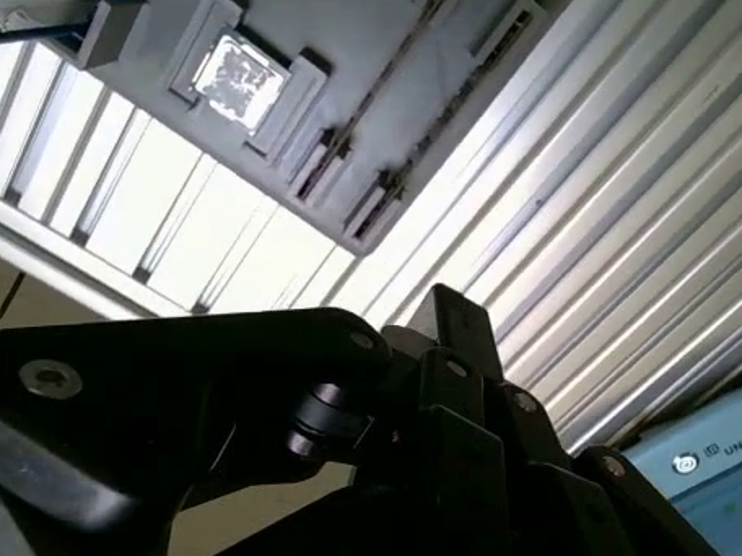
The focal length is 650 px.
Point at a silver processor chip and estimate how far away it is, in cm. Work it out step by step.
Location: (240, 78)
Opposite edges: (206, 59), (272, 104)
Apparent size = √((272 - 206)² + (104 - 59)²) = 80 px
True size ≈ 3.6 cm
Depth = focal length · true size / apparent size = 650 · 3.6 / 80 = 29.2 cm
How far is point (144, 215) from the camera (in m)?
0.36
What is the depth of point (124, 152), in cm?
34.5
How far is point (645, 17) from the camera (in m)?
0.31
